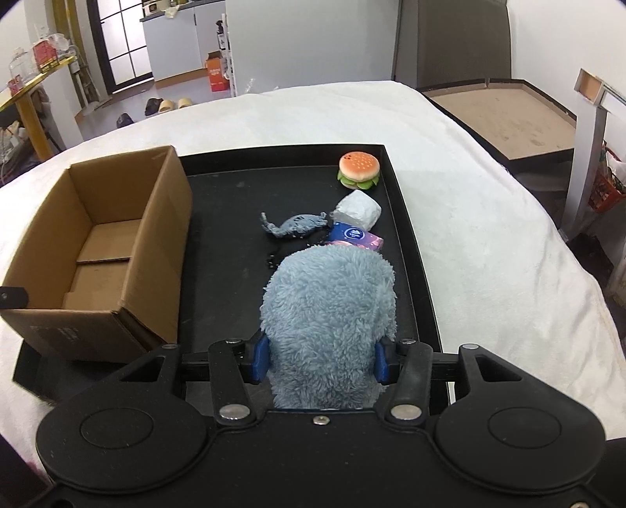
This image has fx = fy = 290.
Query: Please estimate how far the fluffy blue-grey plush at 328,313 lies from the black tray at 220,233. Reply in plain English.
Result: From the fluffy blue-grey plush at 328,313 to the black tray at 220,233 it is 22.4 cm.
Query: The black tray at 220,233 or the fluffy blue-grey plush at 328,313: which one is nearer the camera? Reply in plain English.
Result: Of the black tray at 220,233 and the fluffy blue-grey plush at 328,313, the lower depth value goes to the fluffy blue-grey plush.
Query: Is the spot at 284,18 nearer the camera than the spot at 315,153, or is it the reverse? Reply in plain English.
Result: Measured from the camera, the closer of the spot at 284,18 and the spot at 315,153 is the spot at 315,153.
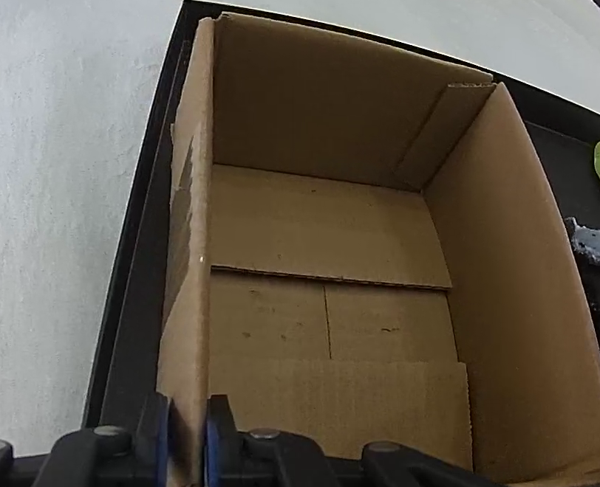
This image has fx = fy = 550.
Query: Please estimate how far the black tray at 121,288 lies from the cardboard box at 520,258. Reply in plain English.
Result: From the black tray at 121,288 to the cardboard box at 520,258 it is 17.2 cm.
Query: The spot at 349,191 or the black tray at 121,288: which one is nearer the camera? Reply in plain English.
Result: Of the spot at 349,191 and the black tray at 121,288, the lower depth value goes to the black tray at 121,288.
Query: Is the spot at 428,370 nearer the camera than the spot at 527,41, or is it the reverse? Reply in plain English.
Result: Measured from the camera, the closer of the spot at 428,370 and the spot at 527,41 is the spot at 428,370.
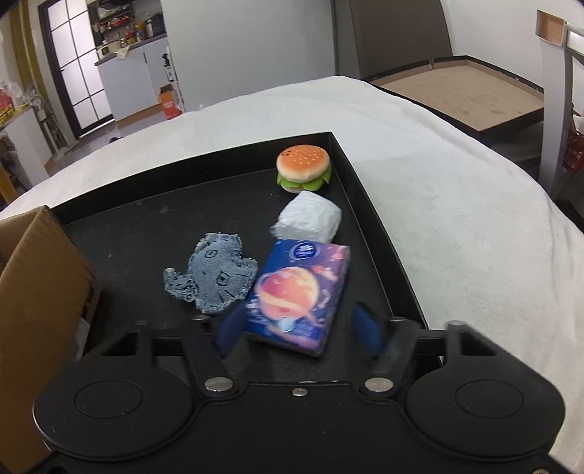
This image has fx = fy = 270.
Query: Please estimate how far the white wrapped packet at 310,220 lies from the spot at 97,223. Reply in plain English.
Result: From the white wrapped packet at 310,220 to the spot at 97,223 it is 25.5 cm.
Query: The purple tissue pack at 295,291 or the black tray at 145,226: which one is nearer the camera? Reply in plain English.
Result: Of the purple tissue pack at 295,291 and the black tray at 145,226, the lower depth value goes to the purple tissue pack.
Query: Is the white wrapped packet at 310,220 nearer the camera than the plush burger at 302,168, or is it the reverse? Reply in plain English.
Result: Measured from the camera, the closer of the white wrapped packet at 310,220 and the plush burger at 302,168 is the white wrapped packet.
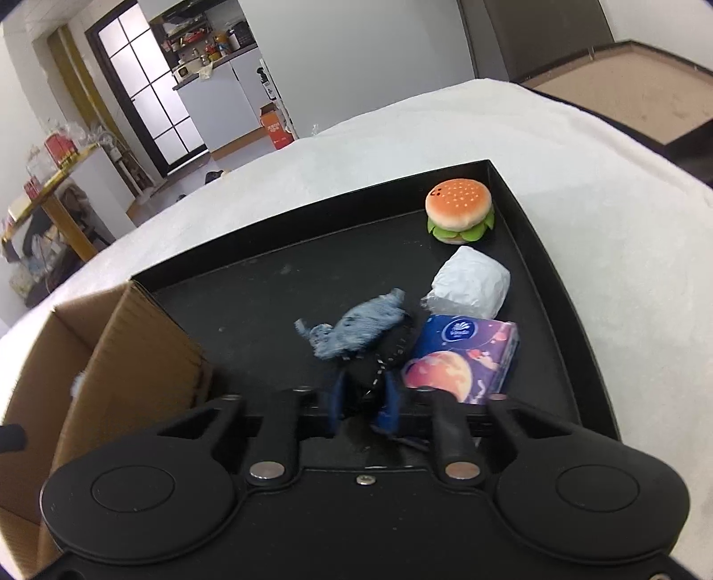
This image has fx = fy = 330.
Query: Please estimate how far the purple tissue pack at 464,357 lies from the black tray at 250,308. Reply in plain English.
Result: From the purple tissue pack at 464,357 to the black tray at 250,308 it is 17.4 cm.
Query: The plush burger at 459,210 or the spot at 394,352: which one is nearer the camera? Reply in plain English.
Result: Of the plush burger at 459,210 and the spot at 394,352, the lower depth value goes to the spot at 394,352.
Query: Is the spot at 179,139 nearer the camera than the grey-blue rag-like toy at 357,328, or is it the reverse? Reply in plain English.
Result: Measured from the camera, the closer of the spot at 179,139 and the grey-blue rag-like toy at 357,328 is the grey-blue rag-like toy at 357,328.
